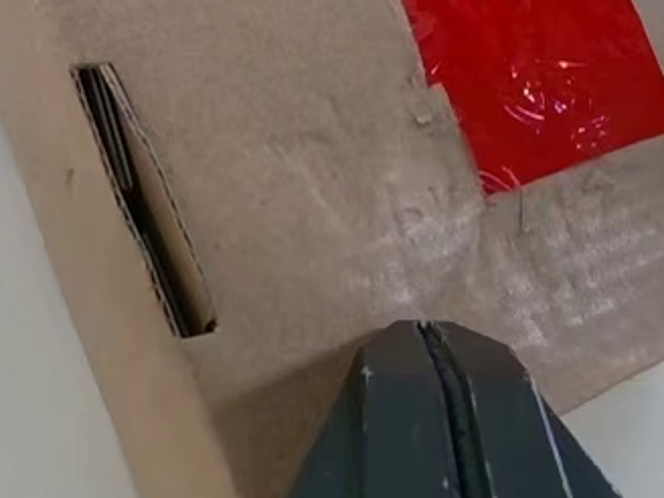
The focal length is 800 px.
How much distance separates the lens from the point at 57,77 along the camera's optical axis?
100mm

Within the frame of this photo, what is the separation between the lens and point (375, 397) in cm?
7.2

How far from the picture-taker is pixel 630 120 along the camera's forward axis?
0.413 feet

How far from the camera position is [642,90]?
12.9cm

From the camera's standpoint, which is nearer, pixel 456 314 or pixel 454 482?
pixel 454 482

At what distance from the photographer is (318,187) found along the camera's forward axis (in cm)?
10.2

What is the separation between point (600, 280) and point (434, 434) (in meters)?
0.058

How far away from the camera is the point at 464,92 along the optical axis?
115mm

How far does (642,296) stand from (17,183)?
107mm

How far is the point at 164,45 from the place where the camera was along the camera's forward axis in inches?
3.90

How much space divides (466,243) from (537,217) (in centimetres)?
1.3

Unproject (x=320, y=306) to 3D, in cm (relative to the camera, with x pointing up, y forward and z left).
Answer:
(-0.7, 9.7, 0.1)

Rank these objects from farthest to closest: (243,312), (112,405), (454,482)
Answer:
(112,405), (243,312), (454,482)

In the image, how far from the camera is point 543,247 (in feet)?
0.370

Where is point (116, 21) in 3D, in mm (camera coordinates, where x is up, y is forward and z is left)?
(27, 98, 26)

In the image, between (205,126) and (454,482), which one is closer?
(454,482)

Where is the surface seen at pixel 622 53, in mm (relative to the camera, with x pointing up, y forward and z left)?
(32, 129, -47)

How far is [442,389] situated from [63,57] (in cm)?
5.8

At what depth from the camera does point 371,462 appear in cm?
6.4

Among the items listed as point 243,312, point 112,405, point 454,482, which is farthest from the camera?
point 112,405

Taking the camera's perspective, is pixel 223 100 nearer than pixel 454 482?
No

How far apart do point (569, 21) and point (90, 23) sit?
73mm

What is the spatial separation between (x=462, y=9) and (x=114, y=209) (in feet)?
0.194
